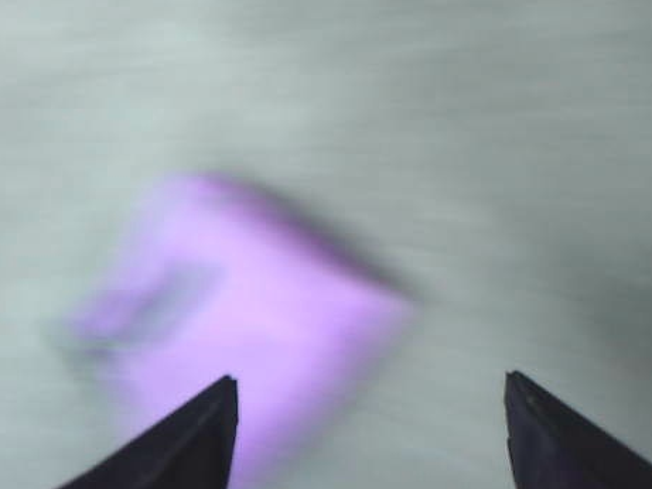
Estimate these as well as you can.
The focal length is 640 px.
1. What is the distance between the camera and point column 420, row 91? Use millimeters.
284 mm, roughly.
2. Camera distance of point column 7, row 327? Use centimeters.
Its depth is about 38.5 cm.
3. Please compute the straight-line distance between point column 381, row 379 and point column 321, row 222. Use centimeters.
7.8 cm or so.
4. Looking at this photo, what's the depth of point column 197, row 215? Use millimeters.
Roughly 309 mm from the viewpoint.
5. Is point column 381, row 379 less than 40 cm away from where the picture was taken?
Yes.
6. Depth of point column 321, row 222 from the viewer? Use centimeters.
Its depth is about 29.2 cm.
